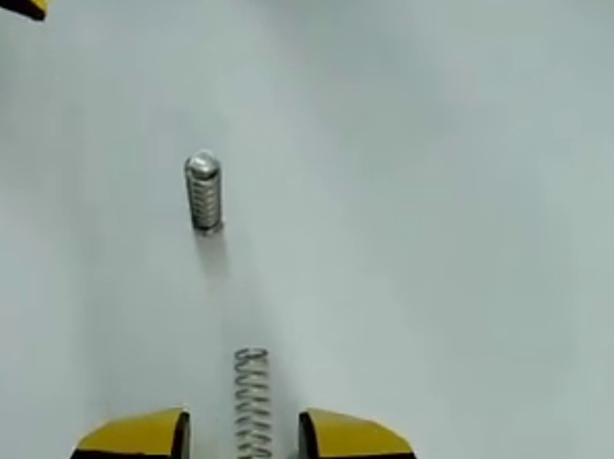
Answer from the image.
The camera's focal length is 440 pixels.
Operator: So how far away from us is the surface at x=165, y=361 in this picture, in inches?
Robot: Looks like 7.4 inches.
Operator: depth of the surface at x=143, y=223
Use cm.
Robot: It's roughly 21.9 centimeters from the lens.
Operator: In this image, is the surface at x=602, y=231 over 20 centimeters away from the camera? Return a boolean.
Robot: True
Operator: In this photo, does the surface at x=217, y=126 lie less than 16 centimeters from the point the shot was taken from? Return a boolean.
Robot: False
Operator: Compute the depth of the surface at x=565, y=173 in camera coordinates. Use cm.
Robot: Approximately 29.5 centimeters.
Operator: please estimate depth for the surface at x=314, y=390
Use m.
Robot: Maybe 0.196 meters.
